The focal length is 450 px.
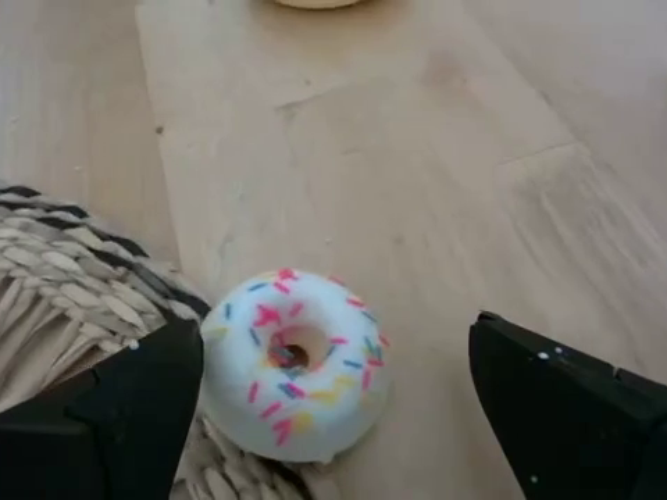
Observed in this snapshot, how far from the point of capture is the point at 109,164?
16.3 cm

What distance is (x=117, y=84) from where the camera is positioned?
0.187 m

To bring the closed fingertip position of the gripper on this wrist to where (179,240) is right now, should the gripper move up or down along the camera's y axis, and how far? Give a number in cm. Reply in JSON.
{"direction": "up", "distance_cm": 2.3}

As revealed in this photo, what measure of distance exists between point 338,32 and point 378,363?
5.92 inches

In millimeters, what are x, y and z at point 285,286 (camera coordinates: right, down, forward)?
(-12, 9, 113)

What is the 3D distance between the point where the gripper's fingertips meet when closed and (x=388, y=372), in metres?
0.023

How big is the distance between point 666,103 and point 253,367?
0.168 meters

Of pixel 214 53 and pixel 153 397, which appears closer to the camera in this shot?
pixel 153 397

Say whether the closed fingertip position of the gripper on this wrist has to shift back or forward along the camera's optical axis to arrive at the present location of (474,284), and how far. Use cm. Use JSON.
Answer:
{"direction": "forward", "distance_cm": 2.5}

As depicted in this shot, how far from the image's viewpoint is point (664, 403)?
67mm

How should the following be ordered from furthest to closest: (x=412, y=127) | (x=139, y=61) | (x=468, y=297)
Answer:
(x=139, y=61), (x=412, y=127), (x=468, y=297)

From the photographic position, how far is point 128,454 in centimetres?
6.5

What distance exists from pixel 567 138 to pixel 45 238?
0.179 metres

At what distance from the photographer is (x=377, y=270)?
0.453 ft

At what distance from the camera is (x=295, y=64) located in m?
0.188

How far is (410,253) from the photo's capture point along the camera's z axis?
140mm

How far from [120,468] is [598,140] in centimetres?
16.9

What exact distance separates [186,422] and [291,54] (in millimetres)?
156

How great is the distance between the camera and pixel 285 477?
0.106 meters

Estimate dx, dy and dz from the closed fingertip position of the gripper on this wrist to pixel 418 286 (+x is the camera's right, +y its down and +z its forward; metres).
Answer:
(0.024, -0.009, 0.025)

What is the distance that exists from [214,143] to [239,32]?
6.7 centimetres

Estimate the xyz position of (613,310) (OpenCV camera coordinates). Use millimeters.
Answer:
(76, 17, 129)

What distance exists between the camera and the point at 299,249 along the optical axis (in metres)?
0.142

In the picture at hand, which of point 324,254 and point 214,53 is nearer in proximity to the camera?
point 324,254

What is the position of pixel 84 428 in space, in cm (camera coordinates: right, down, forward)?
(-3.1, 2.2, 5.4)

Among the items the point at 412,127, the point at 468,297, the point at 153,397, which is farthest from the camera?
the point at 412,127
